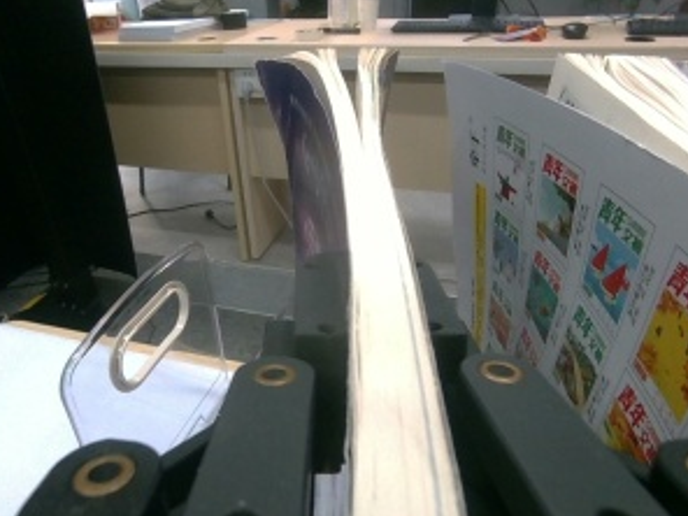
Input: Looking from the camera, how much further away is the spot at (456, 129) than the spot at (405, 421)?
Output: 6.4 inches
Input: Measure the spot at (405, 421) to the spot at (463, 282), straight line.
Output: 8.3 inches
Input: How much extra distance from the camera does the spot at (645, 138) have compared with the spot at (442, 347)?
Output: 2.3 inches
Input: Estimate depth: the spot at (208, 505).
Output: 1.9 inches
